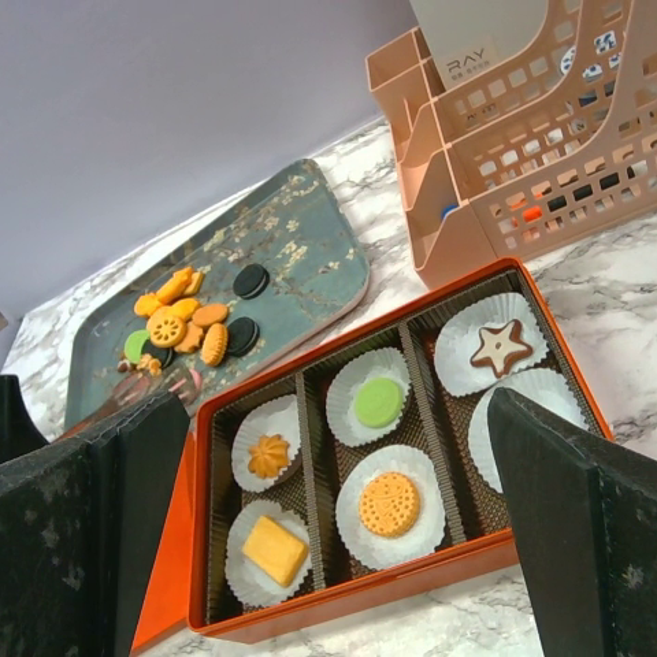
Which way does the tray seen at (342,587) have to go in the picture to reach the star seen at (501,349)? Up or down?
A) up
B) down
A
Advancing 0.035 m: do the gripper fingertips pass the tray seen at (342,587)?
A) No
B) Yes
B
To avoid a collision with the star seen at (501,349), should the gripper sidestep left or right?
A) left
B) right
A
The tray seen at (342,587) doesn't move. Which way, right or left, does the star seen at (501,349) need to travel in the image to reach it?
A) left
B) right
A
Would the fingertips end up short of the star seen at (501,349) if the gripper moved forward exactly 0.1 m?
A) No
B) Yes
B
